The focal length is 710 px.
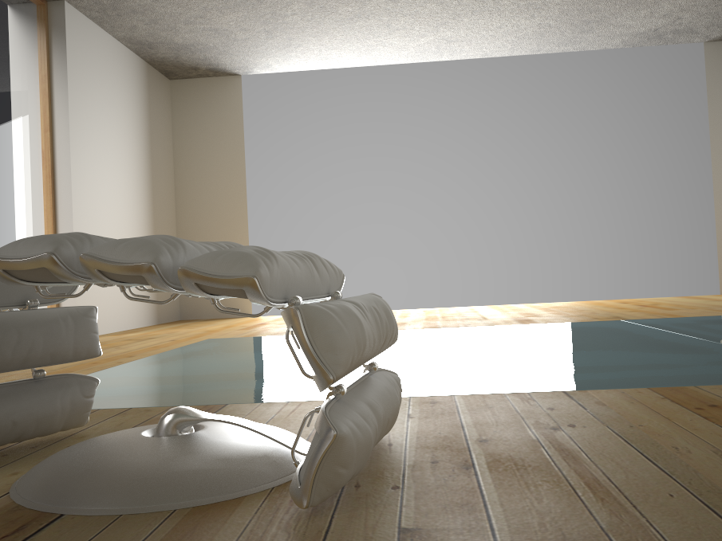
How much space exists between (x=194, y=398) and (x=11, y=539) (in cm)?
113

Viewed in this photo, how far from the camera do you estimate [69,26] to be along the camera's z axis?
5.18 m

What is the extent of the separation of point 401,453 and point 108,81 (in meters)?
5.29

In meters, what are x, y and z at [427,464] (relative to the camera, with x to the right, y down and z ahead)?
(0.12, 0.34, 1.25)

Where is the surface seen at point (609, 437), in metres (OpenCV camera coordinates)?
(0.49, 0.32, 1.38)

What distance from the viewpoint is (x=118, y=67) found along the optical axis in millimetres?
5989

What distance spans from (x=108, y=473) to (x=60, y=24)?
483 cm

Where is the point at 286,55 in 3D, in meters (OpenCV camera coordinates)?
(-0.70, -2.01, 6.58)

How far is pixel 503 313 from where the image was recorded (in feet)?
18.1

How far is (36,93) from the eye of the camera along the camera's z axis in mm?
4970

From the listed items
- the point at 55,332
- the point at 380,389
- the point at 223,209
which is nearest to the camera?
the point at 380,389

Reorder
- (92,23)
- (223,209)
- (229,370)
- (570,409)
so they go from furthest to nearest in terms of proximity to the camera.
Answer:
(223,209) → (92,23) → (229,370) → (570,409)

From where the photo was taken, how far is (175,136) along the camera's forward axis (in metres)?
7.21

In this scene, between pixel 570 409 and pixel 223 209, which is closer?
pixel 570 409

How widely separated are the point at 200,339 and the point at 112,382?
1917mm

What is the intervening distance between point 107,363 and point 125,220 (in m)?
2.96

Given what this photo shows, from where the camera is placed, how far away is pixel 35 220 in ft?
16.1

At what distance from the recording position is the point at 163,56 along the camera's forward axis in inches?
255

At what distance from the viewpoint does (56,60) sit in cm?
512

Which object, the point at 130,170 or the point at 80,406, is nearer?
the point at 80,406

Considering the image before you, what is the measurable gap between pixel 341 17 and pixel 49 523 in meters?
5.24

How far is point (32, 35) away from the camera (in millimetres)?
4949

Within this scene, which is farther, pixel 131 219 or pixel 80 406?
pixel 131 219
